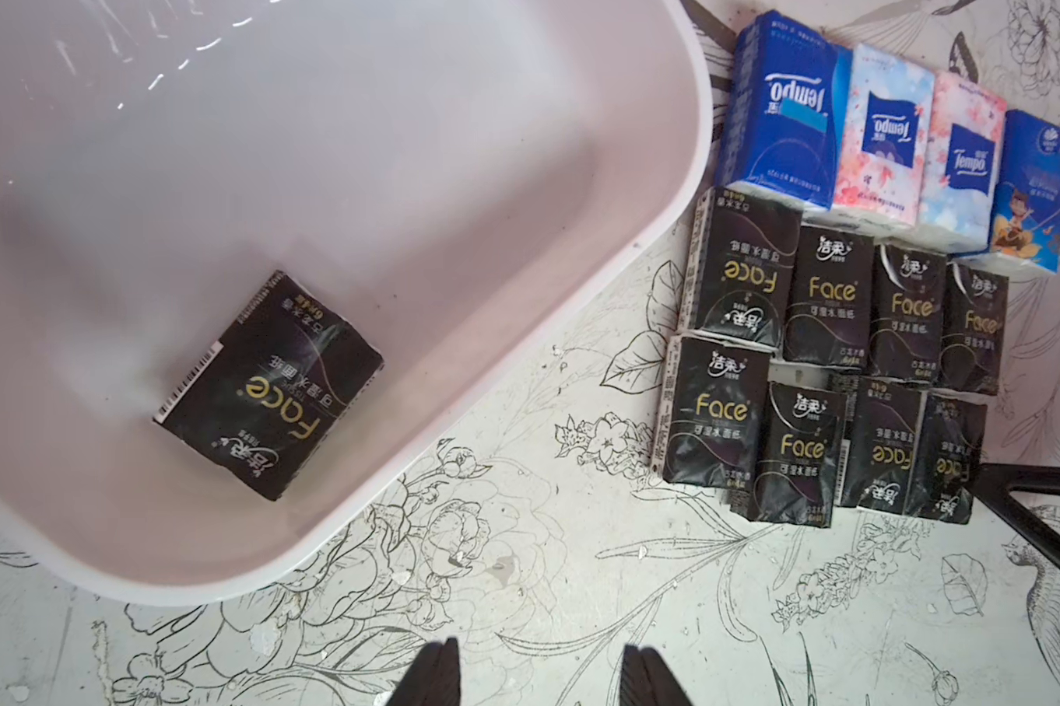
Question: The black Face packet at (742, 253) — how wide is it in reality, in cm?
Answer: roughly 4.8 centimeters

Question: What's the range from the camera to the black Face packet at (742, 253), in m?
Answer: roughly 0.235 meters

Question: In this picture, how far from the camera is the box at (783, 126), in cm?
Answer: roughly 23.1 centimeters

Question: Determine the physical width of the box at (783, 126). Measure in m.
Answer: roughly 0.053 meters

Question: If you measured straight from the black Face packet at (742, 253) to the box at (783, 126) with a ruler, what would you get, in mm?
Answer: roughly 54 millimeters

